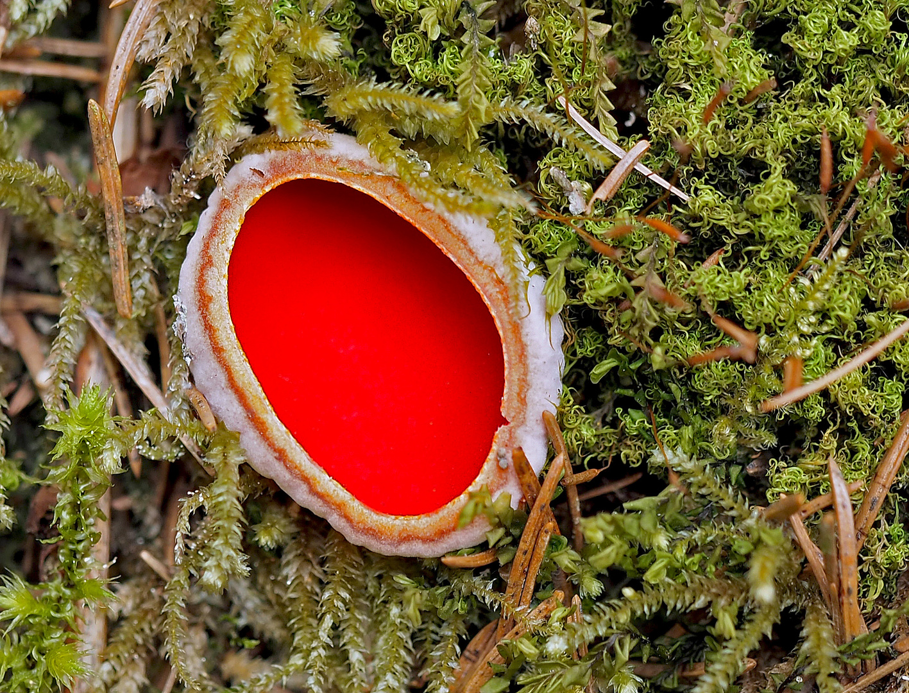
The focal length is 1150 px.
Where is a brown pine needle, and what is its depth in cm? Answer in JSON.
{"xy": [111, 206], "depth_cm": 8.0}
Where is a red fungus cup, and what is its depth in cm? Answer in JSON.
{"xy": [367, 346], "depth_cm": 7.8}
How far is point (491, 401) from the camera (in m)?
0.076
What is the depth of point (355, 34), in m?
0.079
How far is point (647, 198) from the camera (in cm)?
7.5
